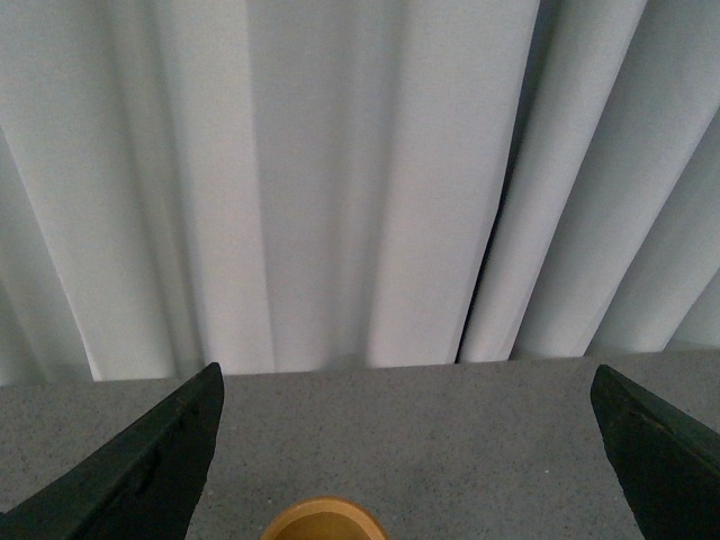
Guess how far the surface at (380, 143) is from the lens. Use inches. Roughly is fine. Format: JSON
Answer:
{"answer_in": 17}
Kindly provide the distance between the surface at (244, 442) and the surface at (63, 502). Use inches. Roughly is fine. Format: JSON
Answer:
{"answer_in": 17}
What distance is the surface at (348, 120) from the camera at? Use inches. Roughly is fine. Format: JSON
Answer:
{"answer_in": 16}
